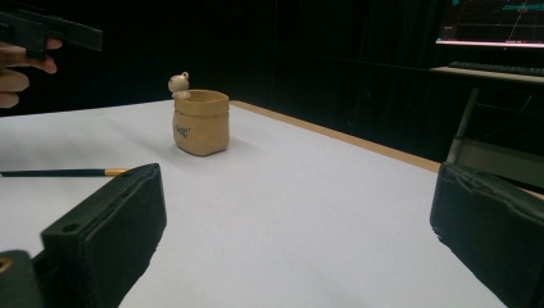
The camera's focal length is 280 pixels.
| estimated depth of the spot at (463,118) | 142 cm |
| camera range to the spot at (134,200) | 7 cm |
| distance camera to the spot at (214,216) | 26 cm |
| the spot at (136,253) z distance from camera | 7 cm |
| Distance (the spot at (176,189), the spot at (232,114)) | 31 cm |
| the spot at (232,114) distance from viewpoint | 59 cm |
